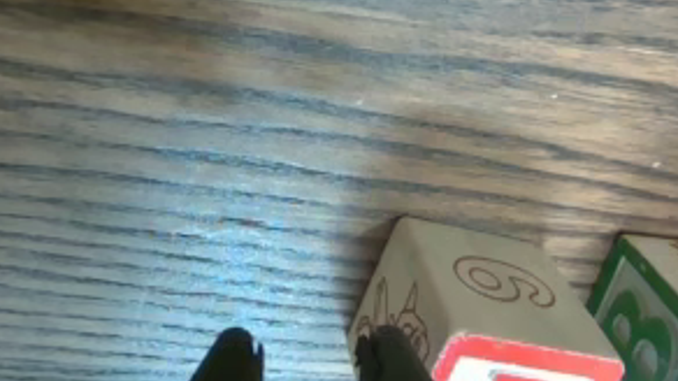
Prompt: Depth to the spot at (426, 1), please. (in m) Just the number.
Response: 0.115

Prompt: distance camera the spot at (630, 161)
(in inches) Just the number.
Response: 5.4

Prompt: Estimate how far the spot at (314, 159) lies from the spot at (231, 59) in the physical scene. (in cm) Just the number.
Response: 2.3

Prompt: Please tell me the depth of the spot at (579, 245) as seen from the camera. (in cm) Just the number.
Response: 14.5

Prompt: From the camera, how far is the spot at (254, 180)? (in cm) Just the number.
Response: 12.6

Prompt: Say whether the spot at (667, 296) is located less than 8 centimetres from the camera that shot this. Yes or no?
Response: no

